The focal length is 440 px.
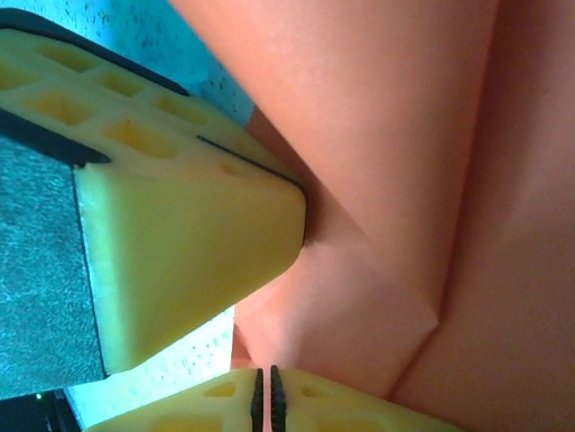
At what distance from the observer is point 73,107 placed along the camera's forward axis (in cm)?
6.5

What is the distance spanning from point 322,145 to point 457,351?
36 mm

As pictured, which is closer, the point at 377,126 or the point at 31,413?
the point at 377,126

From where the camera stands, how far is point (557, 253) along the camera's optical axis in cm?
5.2

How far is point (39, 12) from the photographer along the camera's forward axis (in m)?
0.20

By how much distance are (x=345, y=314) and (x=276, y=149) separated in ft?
0.11

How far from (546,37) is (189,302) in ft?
0.19

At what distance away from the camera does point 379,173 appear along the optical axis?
6.2 centimetres

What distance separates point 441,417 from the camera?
6.9 centimetres

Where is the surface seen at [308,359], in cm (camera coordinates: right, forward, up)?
(0.4, 9.3, -3.1)

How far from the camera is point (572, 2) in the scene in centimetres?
4.6

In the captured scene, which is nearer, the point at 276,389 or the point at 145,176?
the point at 145,176

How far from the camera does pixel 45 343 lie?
0.06 metres

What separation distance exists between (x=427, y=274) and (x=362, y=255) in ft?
0.04

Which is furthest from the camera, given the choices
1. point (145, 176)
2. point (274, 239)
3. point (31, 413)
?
point (31, 413)

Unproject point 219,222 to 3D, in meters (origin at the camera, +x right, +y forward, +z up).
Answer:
(-0.010, 0.065, -0.001)

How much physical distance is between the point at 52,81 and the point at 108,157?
2.3 centimetres

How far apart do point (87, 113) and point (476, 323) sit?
0.210 feet

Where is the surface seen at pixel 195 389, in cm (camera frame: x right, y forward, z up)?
(-1.7, 7.7, -3.1)

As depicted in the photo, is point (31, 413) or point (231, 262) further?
point (31, 413)

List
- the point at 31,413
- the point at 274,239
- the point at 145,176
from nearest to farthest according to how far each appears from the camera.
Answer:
the point at 145,176
the point at 274,239
the point at 31,413

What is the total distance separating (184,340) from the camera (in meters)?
0.14

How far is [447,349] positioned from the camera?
66mm
